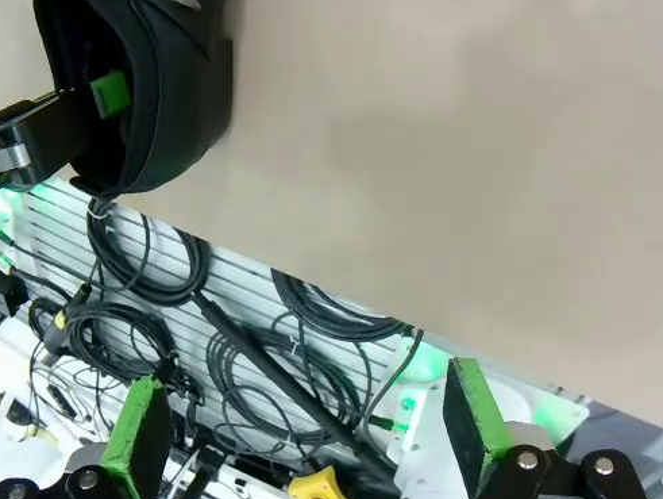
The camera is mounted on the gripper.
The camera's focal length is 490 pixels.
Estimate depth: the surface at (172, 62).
22.3 cm.
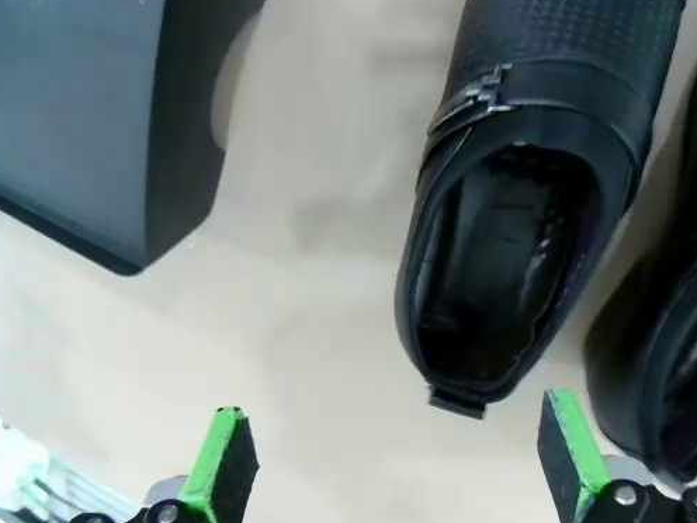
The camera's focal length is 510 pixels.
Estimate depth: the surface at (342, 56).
25.8 cm.
